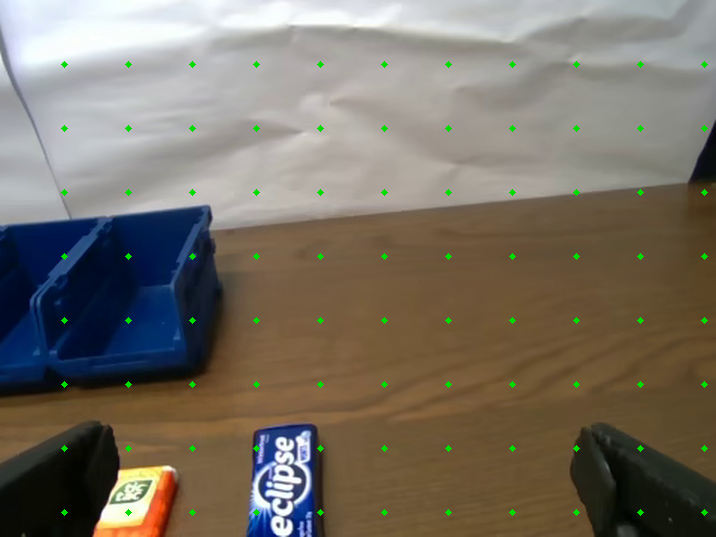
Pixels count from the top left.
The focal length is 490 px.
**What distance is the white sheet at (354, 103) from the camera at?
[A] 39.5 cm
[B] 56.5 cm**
[B] 56.5 cm

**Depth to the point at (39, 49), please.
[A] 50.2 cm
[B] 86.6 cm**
[A] 50.2 cm

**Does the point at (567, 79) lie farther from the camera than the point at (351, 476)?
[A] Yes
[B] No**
[A] Yes

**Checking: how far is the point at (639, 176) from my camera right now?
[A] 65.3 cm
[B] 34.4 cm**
[A] 65.3 cm

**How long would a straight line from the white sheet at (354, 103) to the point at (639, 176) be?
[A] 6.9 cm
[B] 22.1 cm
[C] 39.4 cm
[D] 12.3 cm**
[C] 39.4 cm

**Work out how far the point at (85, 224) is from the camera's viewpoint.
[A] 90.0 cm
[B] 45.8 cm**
[B] 45.8 cm

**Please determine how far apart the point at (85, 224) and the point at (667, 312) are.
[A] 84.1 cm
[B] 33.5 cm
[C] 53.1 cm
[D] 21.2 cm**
[C] 53.1 cm

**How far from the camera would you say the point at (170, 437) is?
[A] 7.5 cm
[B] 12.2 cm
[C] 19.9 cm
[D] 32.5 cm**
[D] 32.5 cm

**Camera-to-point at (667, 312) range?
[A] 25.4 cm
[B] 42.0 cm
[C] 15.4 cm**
[B] 42.0 cm

